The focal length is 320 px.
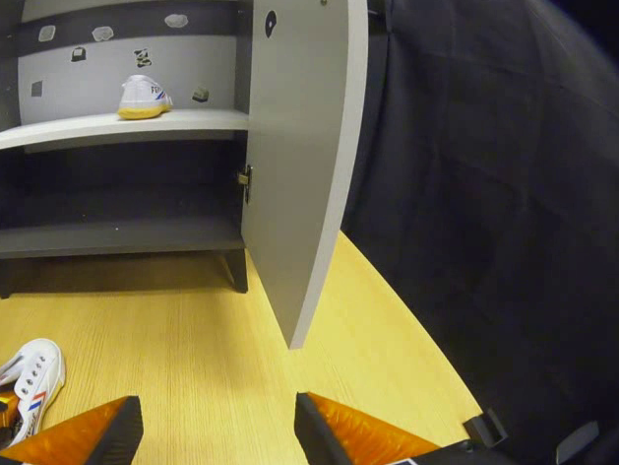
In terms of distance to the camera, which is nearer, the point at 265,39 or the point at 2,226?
the point at 265,39

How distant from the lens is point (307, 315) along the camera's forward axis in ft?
0.922

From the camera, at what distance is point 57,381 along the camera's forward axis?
25.1cm

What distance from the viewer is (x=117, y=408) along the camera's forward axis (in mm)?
97

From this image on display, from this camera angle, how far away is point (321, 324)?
1.712 ft

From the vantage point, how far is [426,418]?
371 millimetres

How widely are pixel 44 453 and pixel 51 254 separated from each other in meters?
0.437

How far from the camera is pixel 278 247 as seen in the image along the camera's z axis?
0.333m

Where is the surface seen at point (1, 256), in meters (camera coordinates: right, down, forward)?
(-0.475, 0.030, 0.313)

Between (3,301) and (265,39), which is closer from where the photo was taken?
(265,39)

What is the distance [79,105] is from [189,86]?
24.9 centimetres

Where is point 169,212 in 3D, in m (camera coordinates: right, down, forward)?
(-0.254, -0.046, 0.537)

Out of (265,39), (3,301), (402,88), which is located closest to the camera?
(265,39)

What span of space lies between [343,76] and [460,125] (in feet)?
2.766

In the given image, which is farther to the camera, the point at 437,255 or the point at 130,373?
the point at 437,255

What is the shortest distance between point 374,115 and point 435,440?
42.18 inches

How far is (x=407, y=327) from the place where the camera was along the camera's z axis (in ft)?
1.844

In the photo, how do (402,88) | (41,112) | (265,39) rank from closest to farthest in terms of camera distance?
(265,39)
(41,112)
(402,88)

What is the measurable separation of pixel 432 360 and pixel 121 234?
0.588 meters

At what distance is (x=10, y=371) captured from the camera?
0.196 meters

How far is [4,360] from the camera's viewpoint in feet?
0.828

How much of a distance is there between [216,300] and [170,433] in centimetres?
28.4

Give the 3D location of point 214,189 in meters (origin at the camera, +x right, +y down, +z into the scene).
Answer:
(-0.211, -0.113, 0.681)
